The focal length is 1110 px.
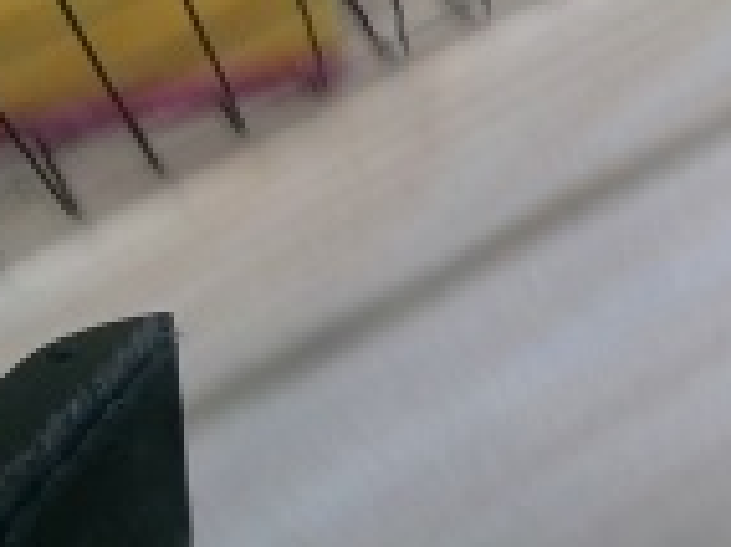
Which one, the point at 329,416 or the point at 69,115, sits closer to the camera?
the point at 329,416

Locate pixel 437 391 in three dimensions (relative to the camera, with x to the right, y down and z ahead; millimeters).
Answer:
(10, 16, 147)

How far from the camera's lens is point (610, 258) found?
5.93 inches

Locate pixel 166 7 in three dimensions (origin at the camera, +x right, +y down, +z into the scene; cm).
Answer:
(-2.7, -3.7, 16.1)

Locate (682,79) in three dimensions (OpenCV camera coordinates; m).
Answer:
(0.048, -0.029, 0.162)

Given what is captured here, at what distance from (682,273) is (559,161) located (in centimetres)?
2.5

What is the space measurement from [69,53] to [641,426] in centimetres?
9.6

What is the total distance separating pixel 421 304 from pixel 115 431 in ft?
0.243

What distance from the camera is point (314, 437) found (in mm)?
147

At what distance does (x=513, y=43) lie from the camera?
170mm

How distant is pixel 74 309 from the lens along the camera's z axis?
16.2 centimetres

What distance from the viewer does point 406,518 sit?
0.457ft

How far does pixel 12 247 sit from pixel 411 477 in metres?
0.069

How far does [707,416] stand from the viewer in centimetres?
13.8

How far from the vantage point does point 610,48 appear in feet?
0.547

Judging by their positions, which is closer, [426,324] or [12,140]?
[426,324]

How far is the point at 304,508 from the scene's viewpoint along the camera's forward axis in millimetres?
143

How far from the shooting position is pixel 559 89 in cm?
16.5

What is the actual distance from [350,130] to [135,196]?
1.29 inches
